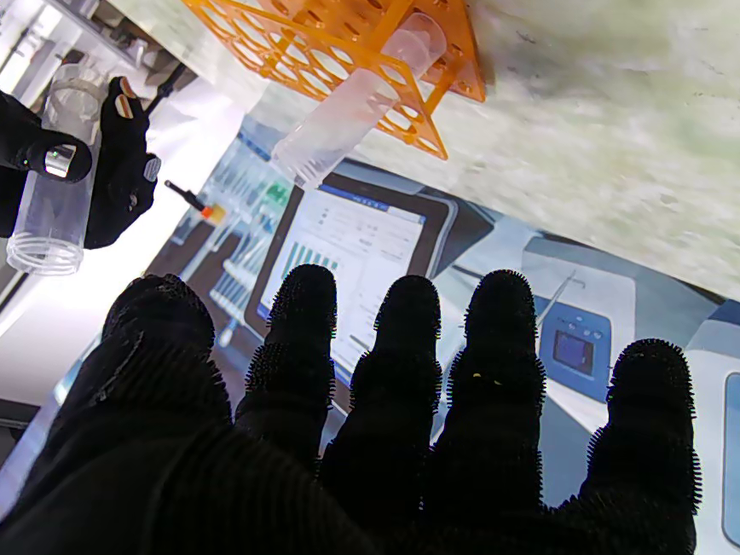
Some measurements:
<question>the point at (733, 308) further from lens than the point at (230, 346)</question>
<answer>nope</answer>
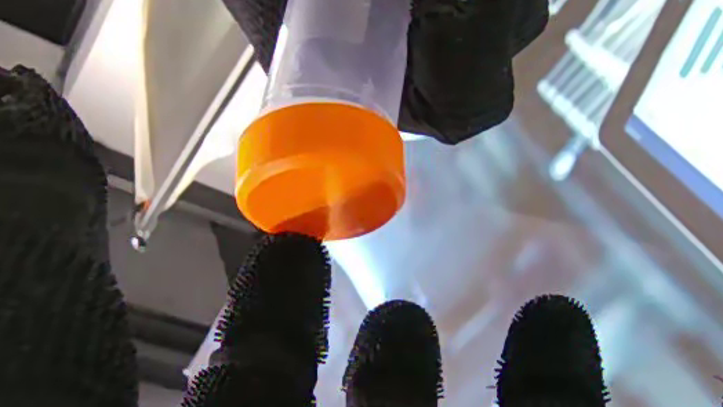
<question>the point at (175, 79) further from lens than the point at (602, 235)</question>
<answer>yep</answer>
